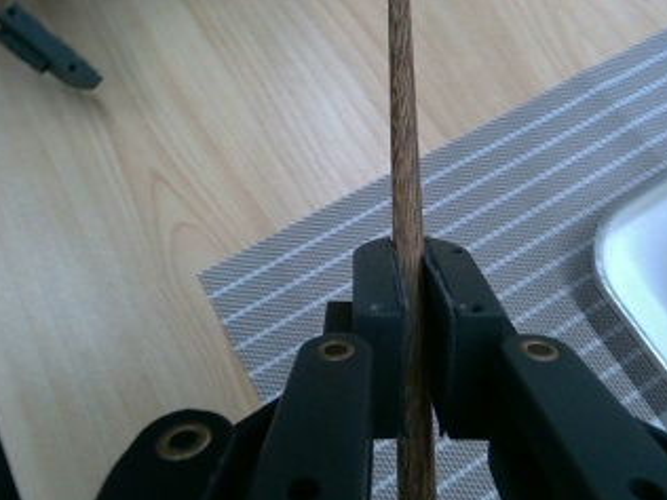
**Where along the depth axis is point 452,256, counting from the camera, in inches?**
3.8 inches.

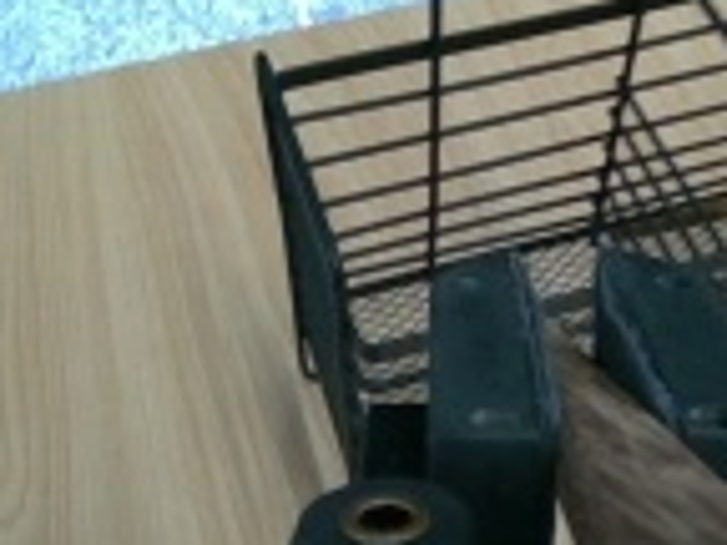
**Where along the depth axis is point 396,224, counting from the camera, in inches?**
14.7 inches.

